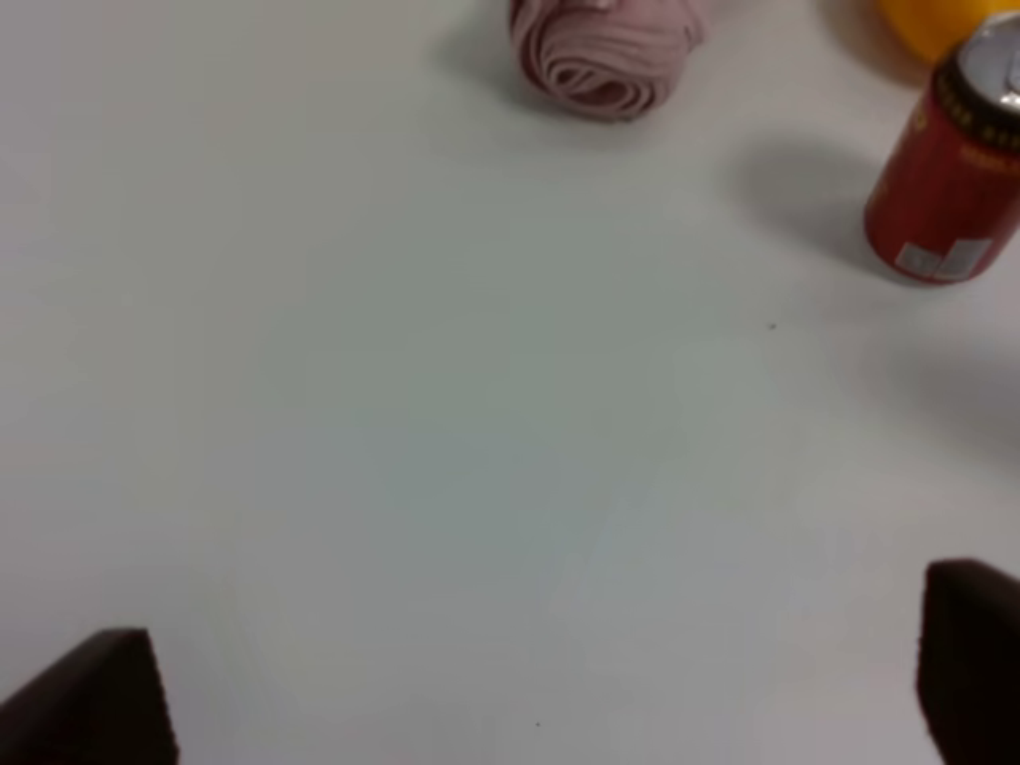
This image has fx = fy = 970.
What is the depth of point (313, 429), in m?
0.436
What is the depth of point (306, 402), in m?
0.443
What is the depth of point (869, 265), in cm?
48.3
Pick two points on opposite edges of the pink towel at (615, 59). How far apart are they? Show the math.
Physical size: about 8.9 cm
Edge pixels: (520, 59), (684, 59)
Size in the image = 684 - 520 = 164 px
